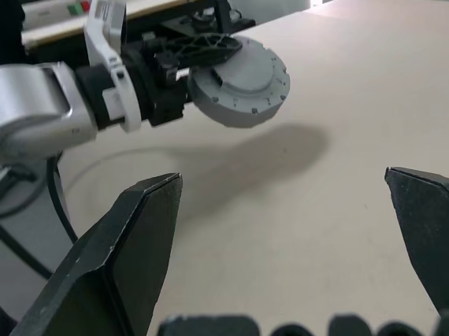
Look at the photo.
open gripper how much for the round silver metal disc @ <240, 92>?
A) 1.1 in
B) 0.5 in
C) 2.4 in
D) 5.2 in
C) 2.4 in
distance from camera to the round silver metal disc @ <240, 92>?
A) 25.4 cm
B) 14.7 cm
A) 25.4 cm
